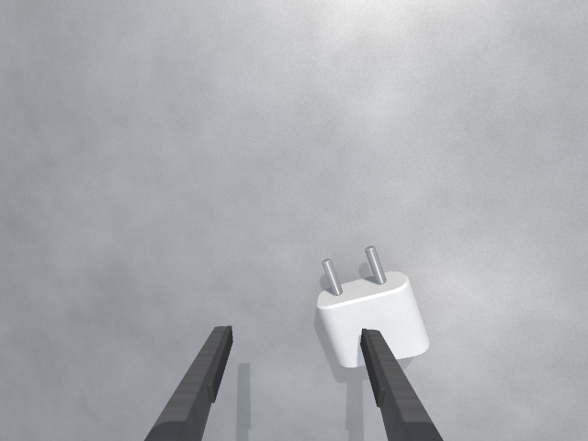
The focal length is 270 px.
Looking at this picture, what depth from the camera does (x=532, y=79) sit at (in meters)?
0.10

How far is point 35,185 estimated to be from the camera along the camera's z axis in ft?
0.49

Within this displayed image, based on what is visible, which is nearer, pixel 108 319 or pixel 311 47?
pixel 311 47

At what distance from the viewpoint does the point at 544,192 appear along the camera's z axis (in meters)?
0.10

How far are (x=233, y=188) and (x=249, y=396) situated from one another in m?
0.12

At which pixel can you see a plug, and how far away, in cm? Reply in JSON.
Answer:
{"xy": [371, 311], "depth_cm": 10.5}

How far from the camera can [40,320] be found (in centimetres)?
16.9

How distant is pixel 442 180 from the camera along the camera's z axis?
0.11 meters

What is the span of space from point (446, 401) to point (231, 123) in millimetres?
165

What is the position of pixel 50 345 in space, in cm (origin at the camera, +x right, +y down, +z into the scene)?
(-15.8, 8.1, 17.2)

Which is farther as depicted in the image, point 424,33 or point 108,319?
point 108,319

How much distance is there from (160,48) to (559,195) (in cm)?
17.5

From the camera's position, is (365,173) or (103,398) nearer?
(365,173)

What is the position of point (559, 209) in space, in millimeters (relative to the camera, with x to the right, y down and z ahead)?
(102, -4, 103)

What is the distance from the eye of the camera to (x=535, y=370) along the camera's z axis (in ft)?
0.38

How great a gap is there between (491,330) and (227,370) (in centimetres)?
13.3

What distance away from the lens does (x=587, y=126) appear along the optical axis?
9.6 centimetres

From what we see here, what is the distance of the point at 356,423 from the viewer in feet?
0.46
